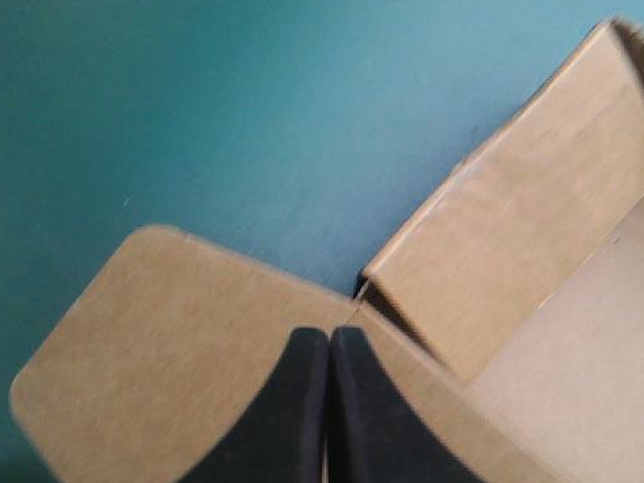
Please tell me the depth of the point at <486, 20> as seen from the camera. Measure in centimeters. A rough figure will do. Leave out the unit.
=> 44
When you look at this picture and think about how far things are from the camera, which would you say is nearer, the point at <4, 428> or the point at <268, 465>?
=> point at <268, 465>
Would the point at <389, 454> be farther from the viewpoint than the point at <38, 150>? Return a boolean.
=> False
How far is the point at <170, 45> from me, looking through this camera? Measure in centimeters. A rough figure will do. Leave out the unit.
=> 42
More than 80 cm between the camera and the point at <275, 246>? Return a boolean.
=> False
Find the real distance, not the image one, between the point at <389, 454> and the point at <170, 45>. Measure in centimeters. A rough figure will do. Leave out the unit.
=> 39
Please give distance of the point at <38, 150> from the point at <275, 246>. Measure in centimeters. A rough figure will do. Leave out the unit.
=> 16
